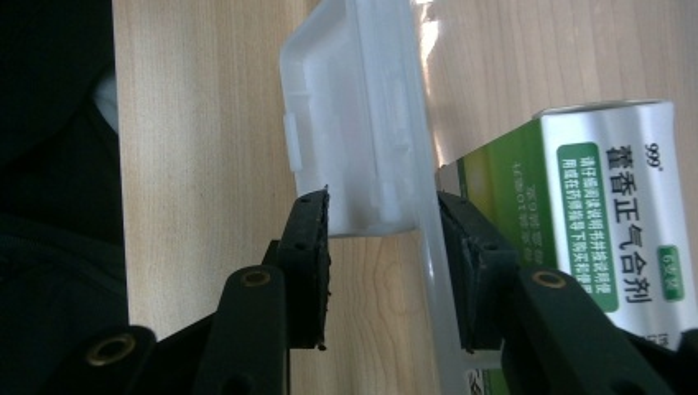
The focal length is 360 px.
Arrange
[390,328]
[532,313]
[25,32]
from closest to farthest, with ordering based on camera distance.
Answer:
[532,313], [390,328], [25,32]

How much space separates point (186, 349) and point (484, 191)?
76 mm

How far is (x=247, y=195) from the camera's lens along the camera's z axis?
175 mm

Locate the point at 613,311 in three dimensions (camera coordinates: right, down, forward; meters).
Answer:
(0.056, 0.024, 0.075)

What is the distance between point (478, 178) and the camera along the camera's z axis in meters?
0.096

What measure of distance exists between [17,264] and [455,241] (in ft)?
0.896

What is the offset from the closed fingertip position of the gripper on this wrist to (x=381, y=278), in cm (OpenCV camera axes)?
(0.7, 3.0, 5.8)

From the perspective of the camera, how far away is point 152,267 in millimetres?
175

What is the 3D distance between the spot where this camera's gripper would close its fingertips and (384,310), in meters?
0.073

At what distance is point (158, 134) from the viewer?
0.178 metres

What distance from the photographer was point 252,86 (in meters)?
0.177

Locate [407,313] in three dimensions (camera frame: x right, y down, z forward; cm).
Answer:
(2.8, 5.5, 16.9)

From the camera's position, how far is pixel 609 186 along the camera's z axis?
0.243 ft

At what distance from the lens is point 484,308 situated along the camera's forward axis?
7.5 cm

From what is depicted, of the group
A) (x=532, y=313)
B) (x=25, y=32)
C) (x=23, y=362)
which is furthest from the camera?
(x=25, y=32)

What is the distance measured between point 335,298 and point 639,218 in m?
0.126

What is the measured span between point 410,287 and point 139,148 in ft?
0.492

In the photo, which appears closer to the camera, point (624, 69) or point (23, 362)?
point (624, 69)

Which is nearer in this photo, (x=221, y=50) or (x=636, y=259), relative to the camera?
(x=636, y=259)

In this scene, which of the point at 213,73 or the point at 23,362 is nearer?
the point at 213,73

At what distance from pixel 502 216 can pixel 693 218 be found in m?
0.149

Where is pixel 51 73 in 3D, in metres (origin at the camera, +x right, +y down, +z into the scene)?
(-0.197, -0.084, 0.236)

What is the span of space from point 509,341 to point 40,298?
0.266 metres

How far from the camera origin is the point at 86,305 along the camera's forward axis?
0.216 metres

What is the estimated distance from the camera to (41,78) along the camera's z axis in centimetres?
23.5

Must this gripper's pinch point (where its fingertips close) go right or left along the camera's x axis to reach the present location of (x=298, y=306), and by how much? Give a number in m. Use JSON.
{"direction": "left", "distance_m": 0.020}

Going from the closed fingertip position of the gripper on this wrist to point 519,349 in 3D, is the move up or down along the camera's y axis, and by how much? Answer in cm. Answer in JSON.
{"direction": "down", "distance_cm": 2.0}
